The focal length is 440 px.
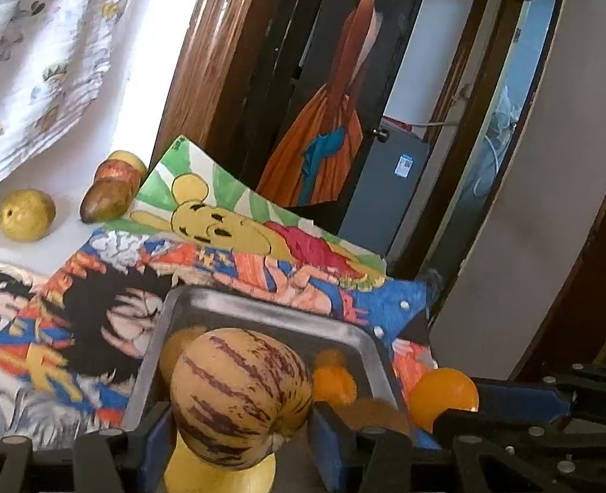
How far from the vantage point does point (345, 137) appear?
1.357 meters

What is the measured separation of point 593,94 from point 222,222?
1.226 m

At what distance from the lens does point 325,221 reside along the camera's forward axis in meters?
1.533

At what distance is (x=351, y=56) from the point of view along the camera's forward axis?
1131 millimetres

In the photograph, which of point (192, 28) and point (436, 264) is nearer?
point (192, 28)

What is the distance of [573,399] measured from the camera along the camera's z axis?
19.5 centimetres

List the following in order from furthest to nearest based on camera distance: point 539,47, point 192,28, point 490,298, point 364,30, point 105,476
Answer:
point 539,47 → point 490,298 → point 364,30 → point 192,28 → point 105,476

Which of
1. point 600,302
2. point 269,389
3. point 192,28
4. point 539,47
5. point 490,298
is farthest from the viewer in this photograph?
point 539,47

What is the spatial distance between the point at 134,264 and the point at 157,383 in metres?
0.191

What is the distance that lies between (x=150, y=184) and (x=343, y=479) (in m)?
0.568

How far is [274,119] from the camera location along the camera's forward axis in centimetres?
93.3

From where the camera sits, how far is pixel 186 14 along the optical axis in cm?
58.3

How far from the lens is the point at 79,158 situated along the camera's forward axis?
0.546 m

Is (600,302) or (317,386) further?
(600,302)

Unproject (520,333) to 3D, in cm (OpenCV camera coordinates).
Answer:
(63.5, 22.6, 114.8)

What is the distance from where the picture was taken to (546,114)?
4.613 feet

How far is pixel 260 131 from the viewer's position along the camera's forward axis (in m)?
0.908

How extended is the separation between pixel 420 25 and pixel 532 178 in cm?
131.2

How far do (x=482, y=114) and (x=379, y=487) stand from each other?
101.04 inches

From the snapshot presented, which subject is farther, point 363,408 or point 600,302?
point 600,302

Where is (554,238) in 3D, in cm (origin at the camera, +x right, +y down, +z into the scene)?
(73.9, -4.6, 114.5)

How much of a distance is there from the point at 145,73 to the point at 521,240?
1233 mm

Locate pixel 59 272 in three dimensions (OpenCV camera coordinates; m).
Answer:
(-0.218, 0.019, 0.354)
